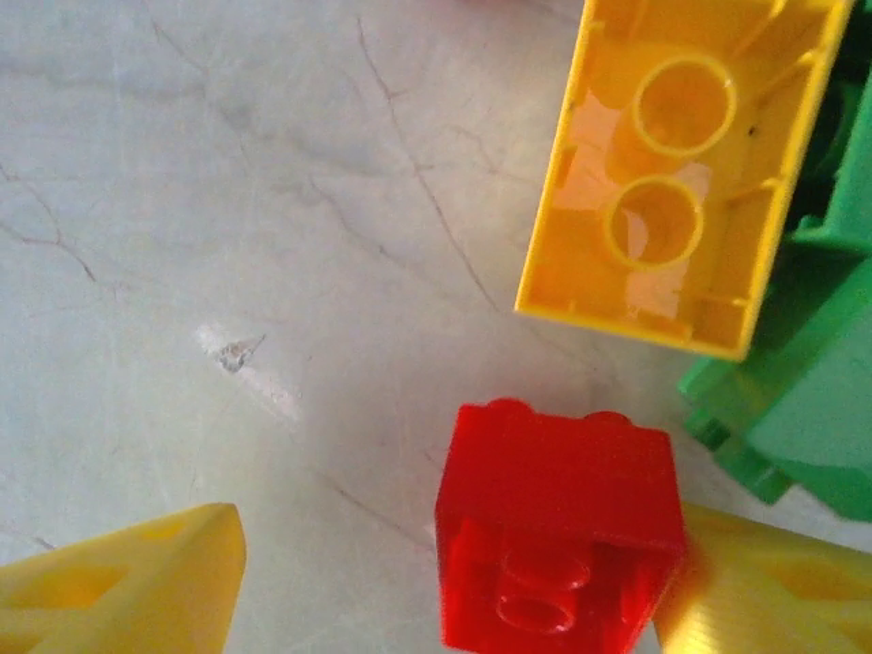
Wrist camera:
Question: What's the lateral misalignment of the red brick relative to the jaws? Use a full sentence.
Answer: The side-to-side move that centers the gripper on the red brick is 1.5 cm to the right.

